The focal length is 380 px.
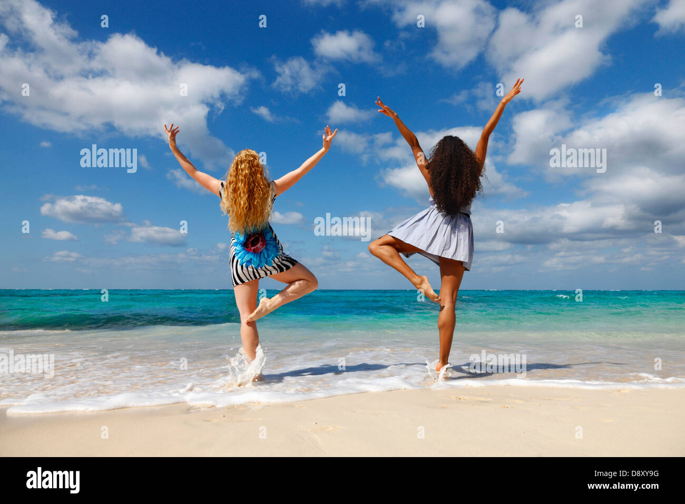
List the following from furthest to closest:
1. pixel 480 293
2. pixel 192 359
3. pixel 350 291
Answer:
1. pixel 350 291
2. pixel 480 293
3. pixel 192 359

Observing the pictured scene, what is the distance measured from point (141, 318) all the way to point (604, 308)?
796 inches

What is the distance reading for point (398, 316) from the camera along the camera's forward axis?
14.5m

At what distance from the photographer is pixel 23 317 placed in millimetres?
13328

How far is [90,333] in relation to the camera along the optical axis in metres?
9.20

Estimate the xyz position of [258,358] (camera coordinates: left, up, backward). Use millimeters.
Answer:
(868, -1097, -3893)

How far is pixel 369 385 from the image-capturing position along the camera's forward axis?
145 inches

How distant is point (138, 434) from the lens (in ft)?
7.56

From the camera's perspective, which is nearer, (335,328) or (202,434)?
(202,434)

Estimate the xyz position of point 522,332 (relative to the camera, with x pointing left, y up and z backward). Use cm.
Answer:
(-456, -205, -954)

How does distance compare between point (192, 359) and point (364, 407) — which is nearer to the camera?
point (364, 407)

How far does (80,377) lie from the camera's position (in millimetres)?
4211

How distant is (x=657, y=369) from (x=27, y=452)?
6.38 metres

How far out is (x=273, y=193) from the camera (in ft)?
12.5

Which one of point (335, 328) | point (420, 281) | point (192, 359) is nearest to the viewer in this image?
point (420, 281)

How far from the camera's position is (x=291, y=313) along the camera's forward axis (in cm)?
1619

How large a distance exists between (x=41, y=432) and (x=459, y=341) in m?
6.78

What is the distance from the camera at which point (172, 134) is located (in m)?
4.09

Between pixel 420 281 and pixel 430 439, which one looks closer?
pixel 430 439

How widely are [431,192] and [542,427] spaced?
2448 mm

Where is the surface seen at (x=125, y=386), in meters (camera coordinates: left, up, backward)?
(2.16, -1.34, -3.75)

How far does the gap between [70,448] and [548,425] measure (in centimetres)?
287

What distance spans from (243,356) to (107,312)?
44.2 feet
